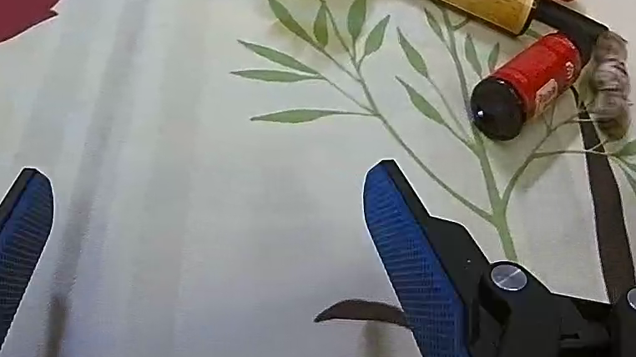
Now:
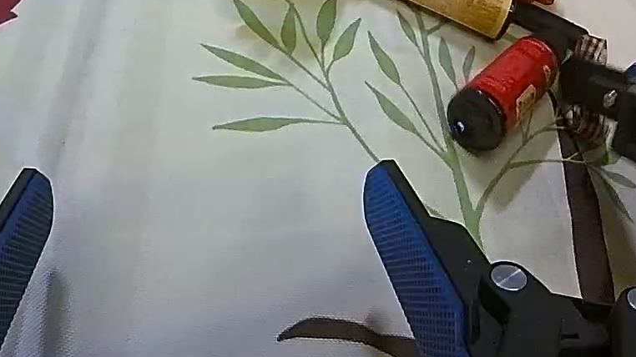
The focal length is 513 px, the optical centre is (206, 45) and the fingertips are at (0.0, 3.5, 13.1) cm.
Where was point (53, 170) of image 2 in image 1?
[96, 159]
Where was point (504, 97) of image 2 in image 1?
[525, 89]
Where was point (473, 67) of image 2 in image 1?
[498, 61]
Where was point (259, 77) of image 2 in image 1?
[294, 72]
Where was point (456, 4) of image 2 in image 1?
[481, 1]
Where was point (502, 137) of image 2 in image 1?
[522, 126]
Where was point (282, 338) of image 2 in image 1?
[320, 319]
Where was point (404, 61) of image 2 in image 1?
[432, 56]
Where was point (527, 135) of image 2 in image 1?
[551, 127]
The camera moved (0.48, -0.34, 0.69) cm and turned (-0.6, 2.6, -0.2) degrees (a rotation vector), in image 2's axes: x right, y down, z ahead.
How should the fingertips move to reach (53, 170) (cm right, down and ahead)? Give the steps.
Same point in image 1: (96, 159)
Lens distortion: too large to triangulate
Depth ≈ 14.3 cm
Right of the camera ≈ -4.5 cm
Down from the camera ≈ 3.7 cm
From the fingertips = (right, down, depth) − fingertips = (-4.5, 3.7, 14.3) − (0.0, 3.5, 13.1) = (-4.5, 0.2, 1.2) cm
Between the fingers? maybe
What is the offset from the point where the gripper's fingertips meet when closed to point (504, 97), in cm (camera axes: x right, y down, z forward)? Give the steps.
Same point in image 1: (525, 89)
Lens distortion: noticeable, but triangulation still works here
Without the rotation = (525, 89) rotated by (0.6, -2.6, 0.2) degrees = (493, 84)
Disparity in y = 84 − 97 = -13 px
Pixels from centre = 84 − 45 = 39 px
Depth = (focal length × move down − pixels from centre × move ahead) ÷ disparity = (513 × (-0.34) − 39 × 0.69) ÷ (-13) = (-174.42 − 26.91) ÷ (-13) = -201.33 ÷ (-13) = 15.5 cm
Right of the camera ≈ 10.3 cm
Down from the camera ≈ 1.8 cm
From the fingertips = (right, down, depth) − fingertips = (10.3, 1.8, 15.5) − (0.0, 3.5, 13.1) = (10.3, -1.7, 2.4) cm
Between the fingers? no
